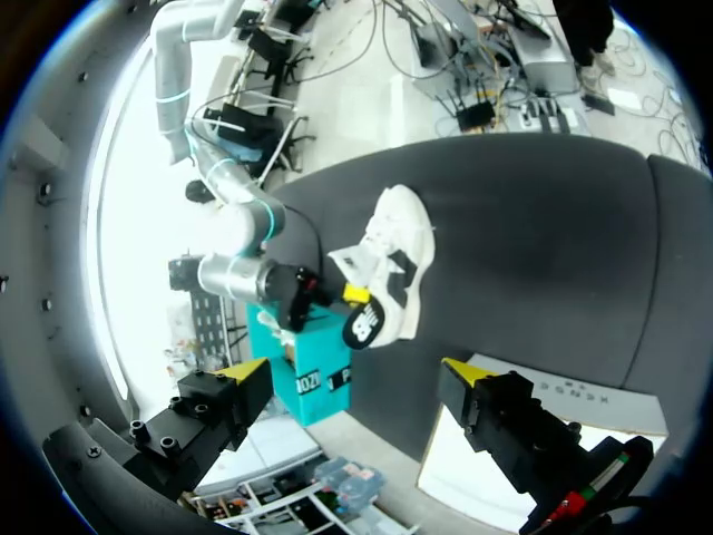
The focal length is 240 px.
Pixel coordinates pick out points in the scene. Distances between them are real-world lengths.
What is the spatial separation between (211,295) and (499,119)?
119.86 inches

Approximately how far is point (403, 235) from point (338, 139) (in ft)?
5.651

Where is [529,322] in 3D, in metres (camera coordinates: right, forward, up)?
(0.250, 0.272, -0.071)

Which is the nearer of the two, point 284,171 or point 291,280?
point 291,280

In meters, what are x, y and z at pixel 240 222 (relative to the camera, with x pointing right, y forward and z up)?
(-0.213, 0.379, 0.093)

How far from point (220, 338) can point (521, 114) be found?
3.433m

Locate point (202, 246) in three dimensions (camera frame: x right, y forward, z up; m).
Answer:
(-2.047, 2.586, 0.359)

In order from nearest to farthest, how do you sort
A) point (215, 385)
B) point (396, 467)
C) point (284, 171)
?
point (215, 385)
point (396, 467)
point (284, 171)

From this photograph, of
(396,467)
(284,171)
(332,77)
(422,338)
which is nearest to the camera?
(422,338)

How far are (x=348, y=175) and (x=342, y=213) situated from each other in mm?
97

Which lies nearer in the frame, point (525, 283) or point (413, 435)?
point (525, 283)

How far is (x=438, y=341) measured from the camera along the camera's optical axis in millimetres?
396

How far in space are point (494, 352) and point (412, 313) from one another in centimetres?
16.4

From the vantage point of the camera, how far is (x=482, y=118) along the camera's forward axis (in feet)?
2.581

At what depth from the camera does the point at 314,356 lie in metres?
0.511

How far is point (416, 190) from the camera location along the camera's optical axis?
40.5 centimetres

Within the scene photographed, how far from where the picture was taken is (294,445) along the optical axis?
2412 mm

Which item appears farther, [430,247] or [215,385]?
[430,247]

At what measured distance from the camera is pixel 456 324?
0.368 meters

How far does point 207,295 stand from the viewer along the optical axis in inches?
93.34

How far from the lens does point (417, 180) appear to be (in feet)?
1.316

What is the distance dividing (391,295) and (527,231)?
23.7 cm

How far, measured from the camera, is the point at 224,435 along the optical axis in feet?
0.199
